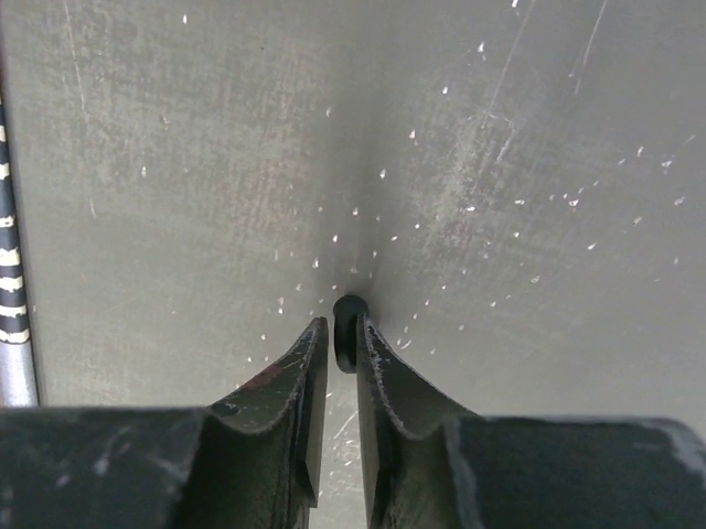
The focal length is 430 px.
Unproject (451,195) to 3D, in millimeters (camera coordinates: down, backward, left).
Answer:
(-23, -139, -32)

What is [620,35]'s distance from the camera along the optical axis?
0.12m

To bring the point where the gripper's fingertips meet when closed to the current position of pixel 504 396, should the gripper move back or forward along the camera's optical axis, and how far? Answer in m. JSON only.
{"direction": "forward", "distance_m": 0.026}

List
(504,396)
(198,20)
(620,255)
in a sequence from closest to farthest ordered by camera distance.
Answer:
(198,20) < (620,255) < (504,396)

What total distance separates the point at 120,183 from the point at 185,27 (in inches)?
2.12

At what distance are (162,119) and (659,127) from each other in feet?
0.49

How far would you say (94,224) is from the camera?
14.8 cm

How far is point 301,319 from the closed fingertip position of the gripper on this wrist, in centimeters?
2.0

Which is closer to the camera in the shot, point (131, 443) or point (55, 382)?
point (131, 443)

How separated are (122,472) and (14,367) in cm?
18.5

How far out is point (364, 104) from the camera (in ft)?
0.42

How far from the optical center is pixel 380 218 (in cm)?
14.4

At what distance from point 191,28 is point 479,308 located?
12.9 centimetres

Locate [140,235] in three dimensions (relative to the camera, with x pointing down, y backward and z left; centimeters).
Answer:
(-1.1, -14.9, 7.4)

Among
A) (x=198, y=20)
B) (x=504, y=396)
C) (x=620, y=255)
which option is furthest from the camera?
(x=504, y=396)

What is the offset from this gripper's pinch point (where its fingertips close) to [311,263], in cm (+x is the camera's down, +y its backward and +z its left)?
(-2.2, -0.3, 1.1)

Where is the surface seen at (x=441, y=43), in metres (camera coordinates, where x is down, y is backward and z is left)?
(-0.063, -0.120, -0.025)

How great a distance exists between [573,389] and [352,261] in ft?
0.34

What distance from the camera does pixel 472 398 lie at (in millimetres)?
176

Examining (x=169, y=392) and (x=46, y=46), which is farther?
(x=169, y=392)

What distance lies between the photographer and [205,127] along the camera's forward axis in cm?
13.2

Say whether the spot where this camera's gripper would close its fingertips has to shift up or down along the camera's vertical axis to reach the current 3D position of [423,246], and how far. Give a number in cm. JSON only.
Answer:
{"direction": "up", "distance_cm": 2.8}

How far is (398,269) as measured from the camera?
0.15 m

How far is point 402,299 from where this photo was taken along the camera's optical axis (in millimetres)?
157

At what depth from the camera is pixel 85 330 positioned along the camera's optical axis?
16.8cm

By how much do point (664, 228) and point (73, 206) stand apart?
19.9 cm
